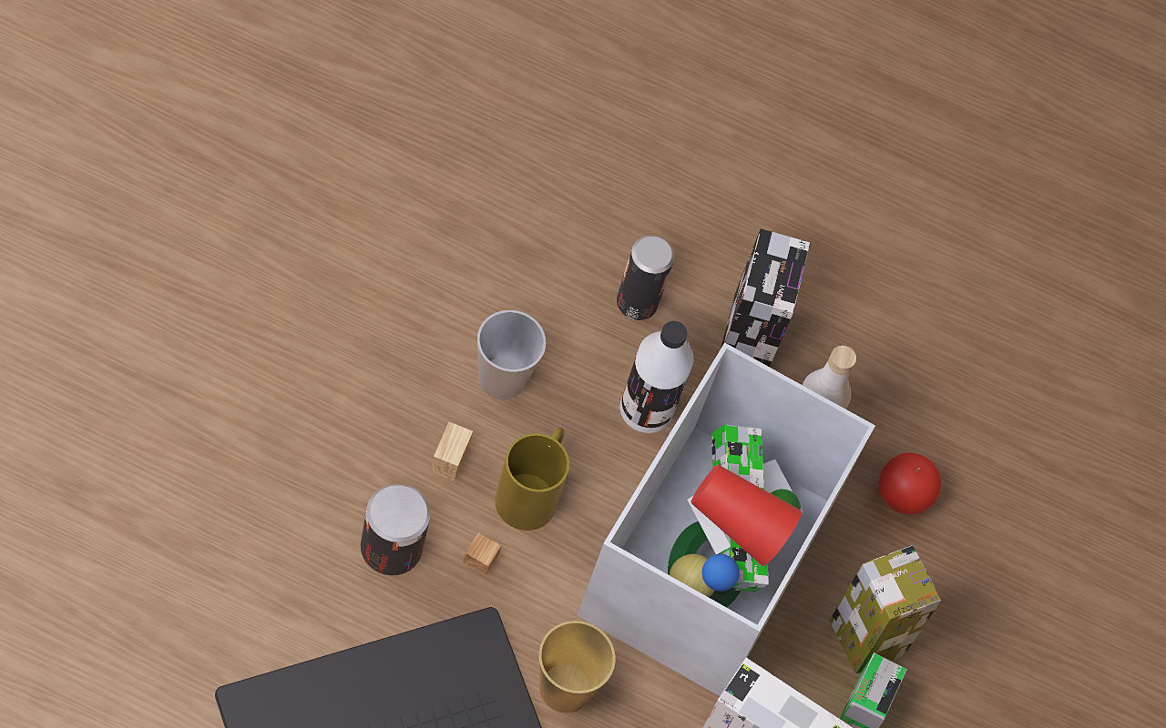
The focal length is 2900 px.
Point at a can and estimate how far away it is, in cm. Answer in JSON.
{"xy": [645, 278], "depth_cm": 352.6}
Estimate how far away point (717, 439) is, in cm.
340.2
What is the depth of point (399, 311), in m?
3.589
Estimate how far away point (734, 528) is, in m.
3.295
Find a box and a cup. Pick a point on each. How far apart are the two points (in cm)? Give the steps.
Box: at (766, 295), depth ≈ 347.5 cm
Cup: at (574, 664), depth ≈ 340.4 cm
Difference across the image ≈ 49.4 cm
Depth difference = 347.5 − 340.4 = 7.1 cm
Total distance = √(difference across the image² + depth difference²) = √(49.4² + 7.1²) = 49.9 cm
